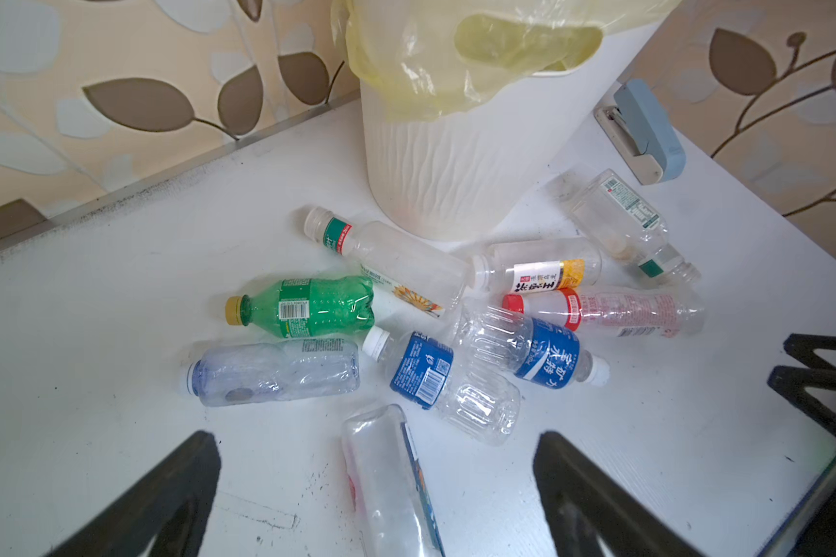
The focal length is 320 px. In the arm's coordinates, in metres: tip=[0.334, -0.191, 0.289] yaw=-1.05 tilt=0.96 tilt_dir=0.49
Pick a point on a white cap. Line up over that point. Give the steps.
White cap: at (374, 343)
Going straight down, the gripper lands at: (364, 454)
Gap right in the image ≈ 0.009 m
Gap up in the image ≈ 0.094 m
Image right, in the arm's axes = (cos(yaw), sin(yaw)) = (cos(-1.05), sin(-1.05)) = (0.498, -0.867)
Image up, in the arm's axes = (-sin(yaw), cos(yaw)) = (0.867, 0.498)
Move = gap right * image right + gap up * image up = 0.009 * (0.498, -0.867) + 0.094 * (0.867, 0.498) = (0.086, 0.039) m
New position = tip + move = (0.334, -0.191) + (0.086, 0.039) = (0.420, -0.152) m
Length of the move = sqrt(0.086^2 + 0.039^2) = 0.094 m
Lined up to begin with (within 0.02 m)? 0.094 >= 0.02, so no
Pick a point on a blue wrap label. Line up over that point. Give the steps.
Blue wrap label: at (422, 372)
Going straight down, the gripper lands at: (364, 454)
Gap right in the image ≈ 0.054 m
Gap up in the image ≈ 0.065 m
Image right, in the arm's axes = (cos(yaw), sin(yaw)) = (cos(-1.05), sin(-1.05)) = (0.498, -0.867)
Image up, in the arm's axes = (-sin(yaw), cos(yaw)) = (0.867, 0.498)
Move = gap right * image right + gap up * image up = 0.054 * (0.498, -0.867) + 0.065 * (0.867, 0.498) = (0.083, -0.014) m
New position = tip + move = (0.334, -0.191) + (0.083, -0.014) = (0.417, -0.205) m
Length of the move = sqrt(0.083^2 + (-0.014)^2) = 0.084 m
Lined up to begin with (within 0.02 m)? 0.084 >= 0.02, so no
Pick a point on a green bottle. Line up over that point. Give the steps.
Green bottle: at (302, 307)
Going straight down, the gripper lands at: (364, 454)
Gap right in the image ≈ -0.066 m
Gap up in the image ≈ 0.126 m
Image right, in the arm's axes = (cos(yaw), sin(yaw)) = (cos(-1.05), sin(-1.05)) = (0.498, -0.867)
Image up, in the arm's axes = (-sin(yaw), cos(yaw)) = (0.867, 0.498)
Move = gap right * image right + gap up * image up = -0.066 * (0.498, -0.867) + 0.126 * (0.867, 0.498) = (0.076, 0.120) m
New position = tip + move = (0.334, -0.191) + (0.076, 0.120) = (0.410, -0.071) m
Length of the move = sqrt(0.076^2 + 0.120^2) = 0.142 m
Lined up to begin with (within 0.02 m)? 0.142 >= 0.02, so no
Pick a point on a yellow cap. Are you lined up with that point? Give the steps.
Yellow cap: at (234, 301)
Going straight down, the gripper lands at: (364, 454)
Gap right in the image ≈ -0.143 m
Gap up in the image ≈ 0.137 m
Image right, in the arm's axes = (cos(yaw), sin(yaw)) = (cos(-1.05), sin(-1.05)) = (0.498, -0.867)
Image up, in the arm's axes = (-sin(yaw), cos(yaw)) = (0.867, 0.498)
Move = gap right * image right + gap up * image up = -0.143 * (0.498, -0.867) + 0.137 * (0.867, 0.498) = (0.048, 0.192) m
New position = tip + move = (0.334, -0.191) + (0.048, 0.192) = (0.382, 0.001) m
Length of the move = sqrt(0.048^2 + 0.192^2) = 0.198 m
Lined up (within 0.02 m)? 0.198 >= 0.02, so no
